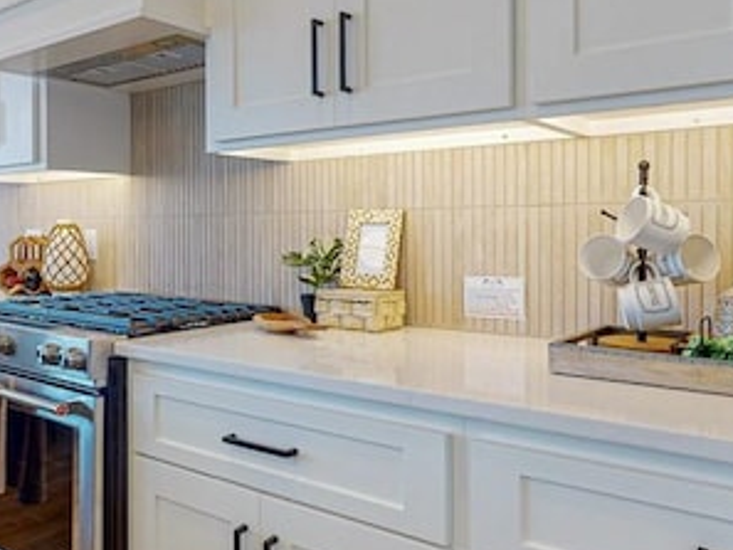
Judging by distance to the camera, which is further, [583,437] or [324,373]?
[324,373]

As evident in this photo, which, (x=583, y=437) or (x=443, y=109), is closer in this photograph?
(x=583, y=437)

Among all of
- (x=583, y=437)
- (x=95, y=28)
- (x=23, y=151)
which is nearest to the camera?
(x=583, y=437)

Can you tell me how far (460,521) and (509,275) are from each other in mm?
708

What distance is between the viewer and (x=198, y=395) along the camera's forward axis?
1.55 meters

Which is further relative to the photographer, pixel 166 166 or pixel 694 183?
pixel 166 166

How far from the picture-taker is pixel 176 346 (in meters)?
1.63

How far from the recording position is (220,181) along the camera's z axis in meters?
2.33

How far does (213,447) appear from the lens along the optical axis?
5.05ft

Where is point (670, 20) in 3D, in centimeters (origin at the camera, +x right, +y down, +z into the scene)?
(50, -42, 116)

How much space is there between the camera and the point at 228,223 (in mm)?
2330

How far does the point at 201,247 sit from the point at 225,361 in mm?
1013

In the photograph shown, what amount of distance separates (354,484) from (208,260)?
4.16ft

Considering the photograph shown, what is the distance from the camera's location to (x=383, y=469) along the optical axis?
4.17ft

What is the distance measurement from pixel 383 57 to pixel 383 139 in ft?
0.77

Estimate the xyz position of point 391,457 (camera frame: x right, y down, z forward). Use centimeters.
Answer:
(4, 31, 126)

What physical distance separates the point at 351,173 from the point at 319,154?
11 cm

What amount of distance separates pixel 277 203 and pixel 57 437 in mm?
881

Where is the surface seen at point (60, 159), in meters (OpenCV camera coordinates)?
(-1.03, -0.39, 2.40)

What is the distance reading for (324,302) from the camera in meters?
1.93

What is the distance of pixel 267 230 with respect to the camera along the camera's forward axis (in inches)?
87.4

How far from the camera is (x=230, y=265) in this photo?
7.64 feet

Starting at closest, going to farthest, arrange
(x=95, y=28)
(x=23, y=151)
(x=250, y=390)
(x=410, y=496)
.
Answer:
1. (x=410, y=496)
2. (x=250, y=390)
3. (x=95, y=28)
4. (x=23, y=151)
